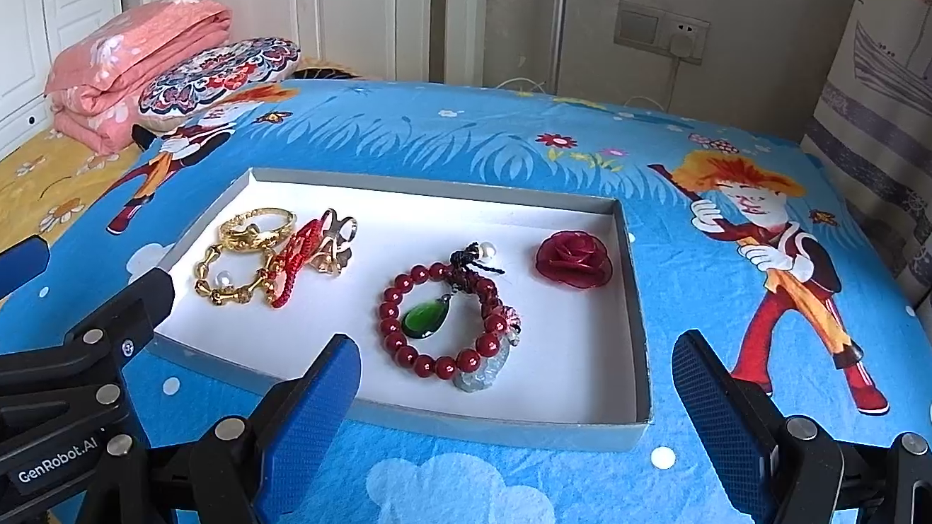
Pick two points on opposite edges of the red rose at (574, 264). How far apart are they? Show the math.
Actual size: about 3.3 cm
Edge pixels: (568, 284), (584, 233)
Size in pixels = sqrt((584 - 568)^2 + (284 - 233)^2) = 53 px
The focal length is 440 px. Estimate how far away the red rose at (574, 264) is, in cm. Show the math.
Depth = focal length * actual size / size in pixels = 440 * 3.3 / 53 = 27.4 cm
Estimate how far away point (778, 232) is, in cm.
34.4
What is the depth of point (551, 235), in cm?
28.2
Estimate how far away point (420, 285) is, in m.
0.263
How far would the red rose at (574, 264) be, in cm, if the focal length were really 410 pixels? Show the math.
Depth = focal length * actual size / size in pixels = 410 * 3.3 / 53 = 25.5 cm
